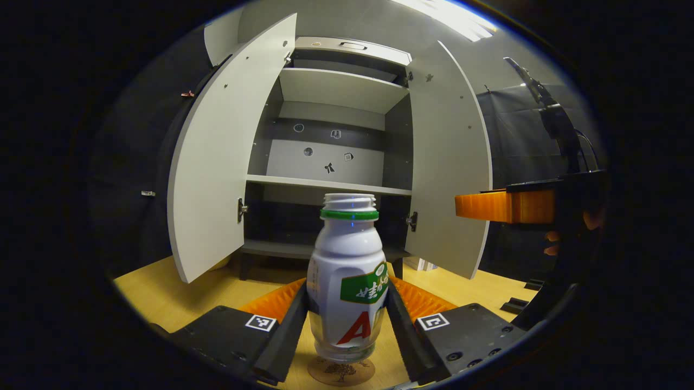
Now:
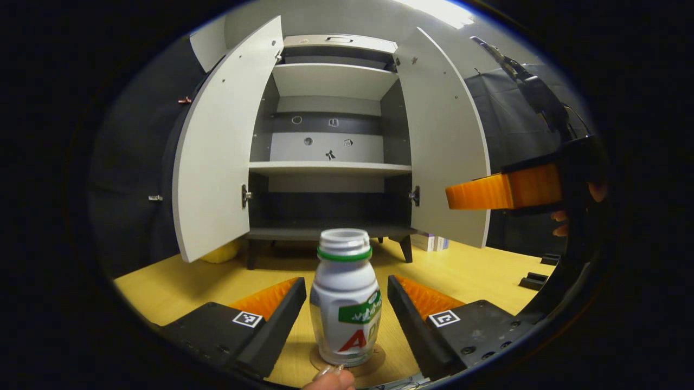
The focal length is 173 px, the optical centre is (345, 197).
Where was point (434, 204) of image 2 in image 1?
[430, 230]
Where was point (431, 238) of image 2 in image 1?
[422, 261]
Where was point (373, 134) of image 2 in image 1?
[374, 149]
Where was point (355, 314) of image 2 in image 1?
moved
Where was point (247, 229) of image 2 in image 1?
[241, 244]
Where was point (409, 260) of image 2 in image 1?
[399, 277]
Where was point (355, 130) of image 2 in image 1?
[357, 144]
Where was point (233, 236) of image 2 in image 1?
[228, 251]
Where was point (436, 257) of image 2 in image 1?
[424, 277]
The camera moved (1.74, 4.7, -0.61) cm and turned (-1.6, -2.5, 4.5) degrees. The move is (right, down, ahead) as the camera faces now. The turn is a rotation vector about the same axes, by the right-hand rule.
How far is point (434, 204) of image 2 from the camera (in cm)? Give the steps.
Match in image 1: (430, 230)
Lens distortion: too large to triangulate
Depth ≈ 39.2 cm
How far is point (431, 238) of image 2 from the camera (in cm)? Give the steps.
Match in image 1: (422, 261)
Lens distortion: too large to triangulate
Depth ≈ 57.5 cm
